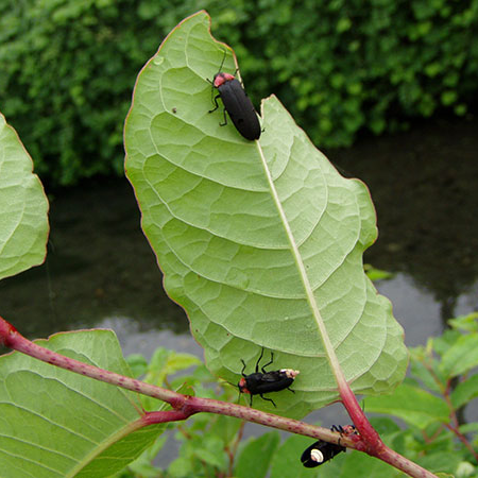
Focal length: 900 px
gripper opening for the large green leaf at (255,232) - 5.2 centimeters.
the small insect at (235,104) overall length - 2.2 centimeters.
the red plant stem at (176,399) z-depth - 19.4 centimeters.
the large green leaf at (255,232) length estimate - 9.2 centimeters.
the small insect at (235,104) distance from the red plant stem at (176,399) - 6.9 centimeters.
